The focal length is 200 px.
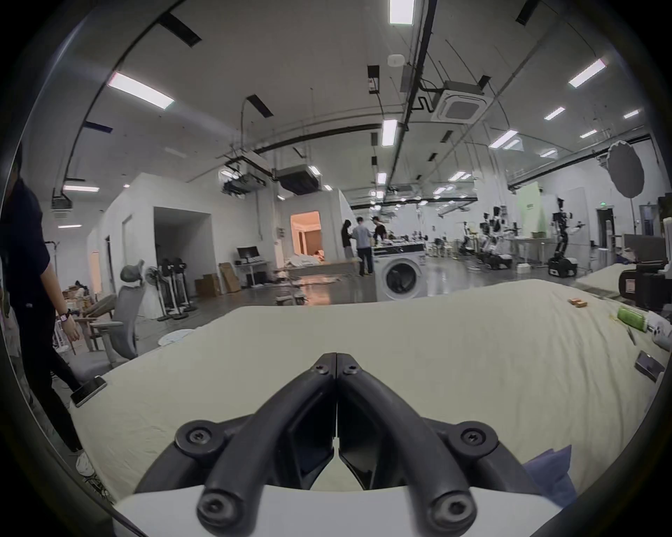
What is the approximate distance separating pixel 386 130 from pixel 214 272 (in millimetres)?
5768

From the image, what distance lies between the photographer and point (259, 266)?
6709 millimetres

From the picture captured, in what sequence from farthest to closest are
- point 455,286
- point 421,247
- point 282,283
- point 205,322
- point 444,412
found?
point 282,283, point 455,286, point 205,322, point 421,247, point 444,412

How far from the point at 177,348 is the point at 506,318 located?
49.10 inches

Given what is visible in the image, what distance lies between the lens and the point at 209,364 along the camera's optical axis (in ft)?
1.616

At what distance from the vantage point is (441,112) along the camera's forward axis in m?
2.630

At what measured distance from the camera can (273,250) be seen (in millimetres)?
6757

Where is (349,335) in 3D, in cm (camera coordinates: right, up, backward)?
(4.4, -23.6, -67.2)

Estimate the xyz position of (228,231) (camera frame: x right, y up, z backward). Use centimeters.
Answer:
(-337.2, 117.4, -551.6)

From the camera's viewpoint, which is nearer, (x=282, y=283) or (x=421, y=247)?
(x=421, y=247)

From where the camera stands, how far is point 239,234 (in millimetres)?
6042

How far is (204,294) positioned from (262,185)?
4.039 m

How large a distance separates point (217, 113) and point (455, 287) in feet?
24.428

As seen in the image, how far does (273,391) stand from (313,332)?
1.172ft

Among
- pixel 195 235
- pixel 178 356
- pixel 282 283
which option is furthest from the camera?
pixel 282 283

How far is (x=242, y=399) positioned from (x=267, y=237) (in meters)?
6.920

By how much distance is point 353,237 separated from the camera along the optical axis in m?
5.523

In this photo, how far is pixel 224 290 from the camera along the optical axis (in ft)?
16.757

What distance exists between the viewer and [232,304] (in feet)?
12.562

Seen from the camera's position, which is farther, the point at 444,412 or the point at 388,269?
the point at 388,269

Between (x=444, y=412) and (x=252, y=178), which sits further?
(x=252, y=178)

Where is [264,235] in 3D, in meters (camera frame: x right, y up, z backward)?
(-2.580, 1.201, -6.744)

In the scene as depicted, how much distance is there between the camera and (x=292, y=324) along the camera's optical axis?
0.839 m
